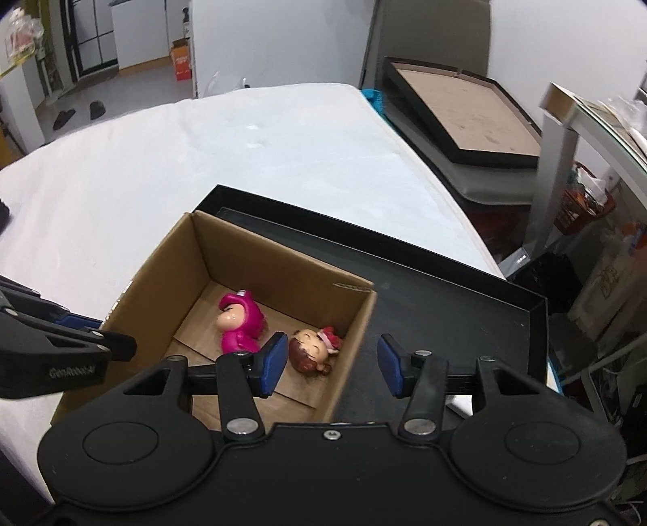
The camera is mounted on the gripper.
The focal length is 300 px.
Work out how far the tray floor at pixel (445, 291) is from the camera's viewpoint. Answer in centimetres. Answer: ~32.1 centimeters
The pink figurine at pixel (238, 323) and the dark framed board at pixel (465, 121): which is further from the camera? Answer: the dark framed board
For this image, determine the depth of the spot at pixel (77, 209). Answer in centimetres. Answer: ~33.5 centimeters
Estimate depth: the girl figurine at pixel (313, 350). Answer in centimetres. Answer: ~23.1 centimeters
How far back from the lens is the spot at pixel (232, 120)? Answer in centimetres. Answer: ~49.2 centimeters
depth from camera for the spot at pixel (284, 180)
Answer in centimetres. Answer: ~40.5 centimeters
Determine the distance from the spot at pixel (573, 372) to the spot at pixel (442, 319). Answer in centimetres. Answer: ~59.4 centimeters
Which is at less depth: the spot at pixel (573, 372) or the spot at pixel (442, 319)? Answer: the spot at pixel (442, 319)
